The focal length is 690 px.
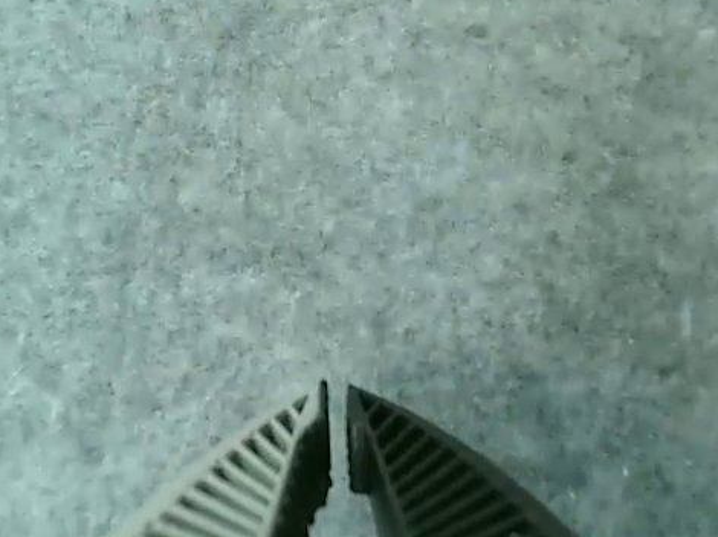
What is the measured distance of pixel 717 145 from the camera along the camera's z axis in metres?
0.162

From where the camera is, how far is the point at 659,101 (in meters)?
0.167

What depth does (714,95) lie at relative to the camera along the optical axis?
16.6cm

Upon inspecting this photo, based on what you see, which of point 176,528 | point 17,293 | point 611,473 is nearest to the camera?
point 176,528

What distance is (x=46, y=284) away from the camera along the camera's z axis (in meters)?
0.163

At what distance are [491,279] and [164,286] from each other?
0.246ft

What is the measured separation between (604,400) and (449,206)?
0.056 meters

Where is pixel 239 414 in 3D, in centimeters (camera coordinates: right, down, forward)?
(-2.6, 3.2, 15.1)

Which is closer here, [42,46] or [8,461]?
[8,461]

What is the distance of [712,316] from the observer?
0.493ft

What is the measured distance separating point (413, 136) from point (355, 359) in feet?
0.186

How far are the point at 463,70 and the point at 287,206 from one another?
0.184ft

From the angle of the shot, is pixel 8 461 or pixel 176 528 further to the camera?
pixel 8 461

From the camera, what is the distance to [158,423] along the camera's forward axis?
0.152 m

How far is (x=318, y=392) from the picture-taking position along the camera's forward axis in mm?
123

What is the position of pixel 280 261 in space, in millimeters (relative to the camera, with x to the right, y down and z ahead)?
(-18, -2, 161)

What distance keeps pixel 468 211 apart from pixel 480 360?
0.036m

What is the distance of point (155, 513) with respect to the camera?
0.303 feet

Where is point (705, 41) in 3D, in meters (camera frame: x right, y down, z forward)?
(0.087, -0.057, 0.171)

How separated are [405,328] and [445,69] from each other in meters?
0.068

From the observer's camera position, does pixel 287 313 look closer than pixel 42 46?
Yes

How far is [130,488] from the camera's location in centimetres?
14.8

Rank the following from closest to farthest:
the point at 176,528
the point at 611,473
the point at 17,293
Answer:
the point at 176,528
the point at 611,473
the point at 17,293
